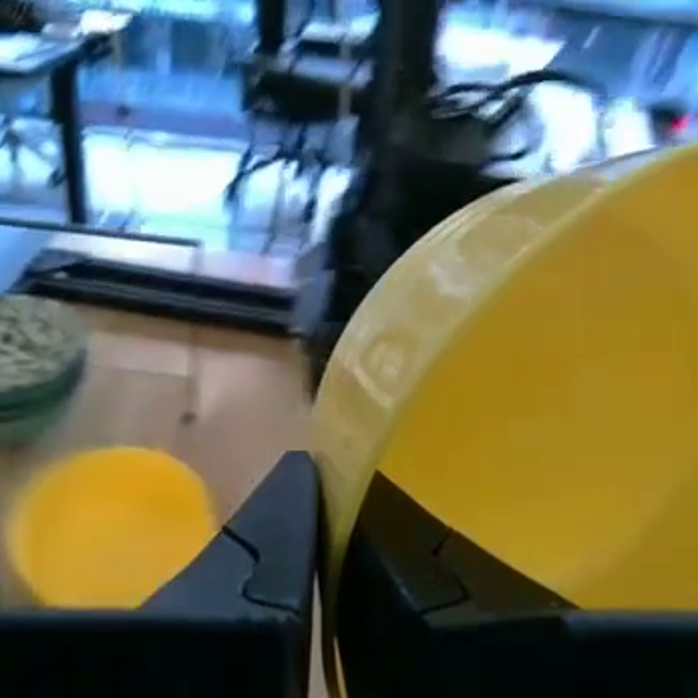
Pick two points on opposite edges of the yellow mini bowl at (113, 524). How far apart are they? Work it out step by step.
True span: about 11.4 cm
Edge pixels: (29, 587), (182, 463)
Span in pixels = sqrt((182 - 29)^2 + (587 - 463)^2) = 197 px
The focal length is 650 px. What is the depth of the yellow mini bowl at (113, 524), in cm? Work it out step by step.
Depth = focal length * true span / span in pixels = 650 * 11.4 / 197 = 37.6 cm
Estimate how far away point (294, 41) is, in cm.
115.5
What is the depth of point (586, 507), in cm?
14.4
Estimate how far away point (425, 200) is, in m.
0.439
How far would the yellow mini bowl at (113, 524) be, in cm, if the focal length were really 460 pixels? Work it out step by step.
Depth = focal length * true span / span in pixels = 460 * 11.4 / 197 = 26.6 cm
